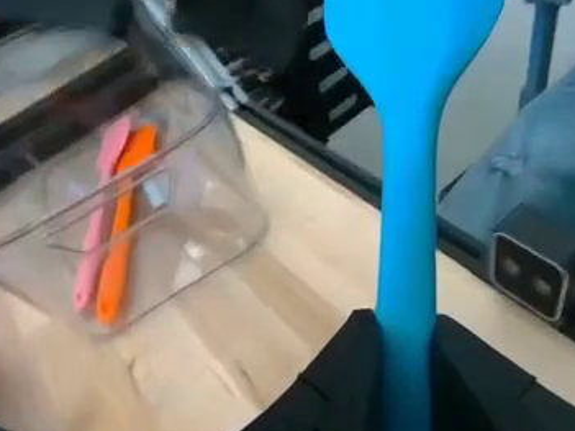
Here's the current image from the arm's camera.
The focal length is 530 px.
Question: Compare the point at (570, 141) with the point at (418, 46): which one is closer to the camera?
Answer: point at (418, 46)

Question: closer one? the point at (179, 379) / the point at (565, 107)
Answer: point at (179, 379)

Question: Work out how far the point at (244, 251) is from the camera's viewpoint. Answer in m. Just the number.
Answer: 0.365

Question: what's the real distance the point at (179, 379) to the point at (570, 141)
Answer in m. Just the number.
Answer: 0.452

